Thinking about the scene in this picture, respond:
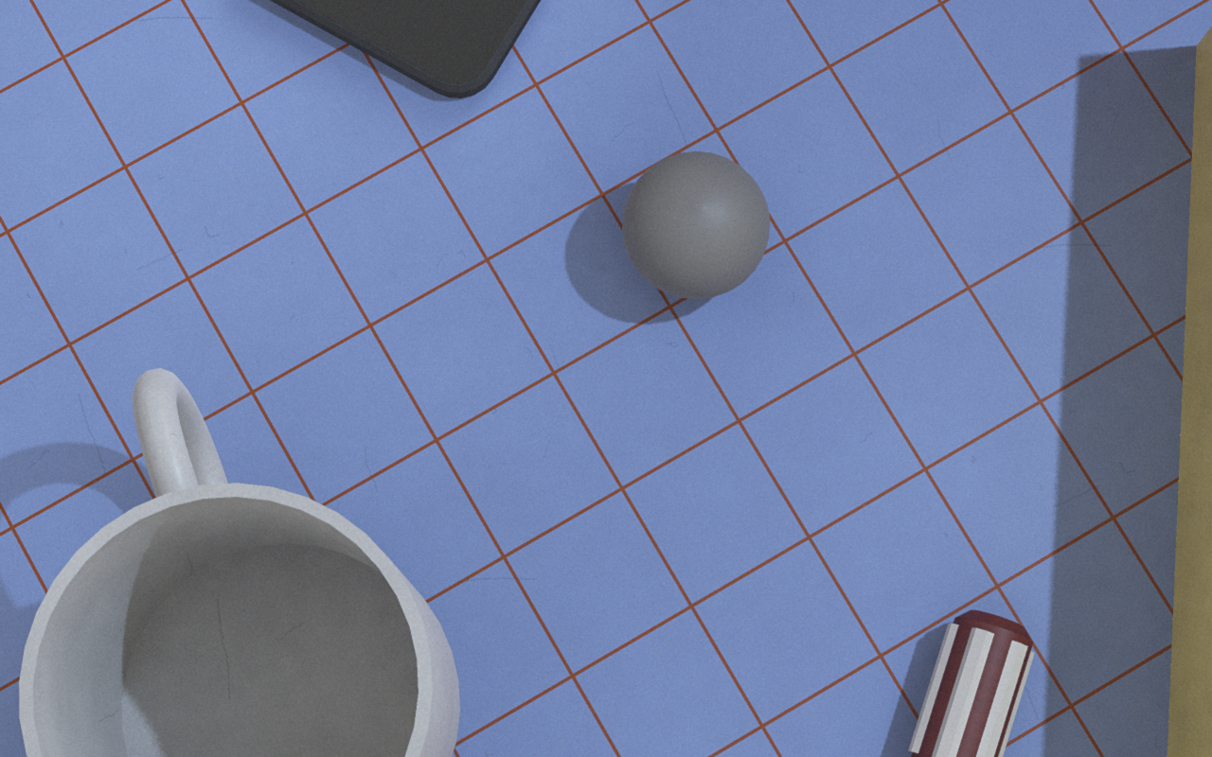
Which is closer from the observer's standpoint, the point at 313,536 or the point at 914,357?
the point at 313,536

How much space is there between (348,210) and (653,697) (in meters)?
0.151

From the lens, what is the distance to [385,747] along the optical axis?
570 millimetres

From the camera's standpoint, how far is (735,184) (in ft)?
1.857

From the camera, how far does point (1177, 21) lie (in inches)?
24.01

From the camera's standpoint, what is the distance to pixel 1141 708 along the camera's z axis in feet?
1.890

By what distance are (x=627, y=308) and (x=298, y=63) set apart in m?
0.111

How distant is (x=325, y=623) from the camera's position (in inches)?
22.67

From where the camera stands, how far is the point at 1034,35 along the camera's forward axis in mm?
609

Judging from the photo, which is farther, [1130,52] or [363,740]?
[1130,52]

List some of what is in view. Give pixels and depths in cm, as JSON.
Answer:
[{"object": "ball", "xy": [696, 225], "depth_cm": 56.1}]

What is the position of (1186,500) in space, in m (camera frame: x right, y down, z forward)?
(0.148, 0.031, 0.576)

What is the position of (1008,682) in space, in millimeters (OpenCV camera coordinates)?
(99, 75, 557)

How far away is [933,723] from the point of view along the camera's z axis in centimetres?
55.8

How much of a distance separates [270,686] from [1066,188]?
0.245 meters

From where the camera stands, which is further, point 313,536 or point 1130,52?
point 1130,52

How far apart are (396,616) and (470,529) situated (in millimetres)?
29

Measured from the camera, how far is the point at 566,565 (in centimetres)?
58.3
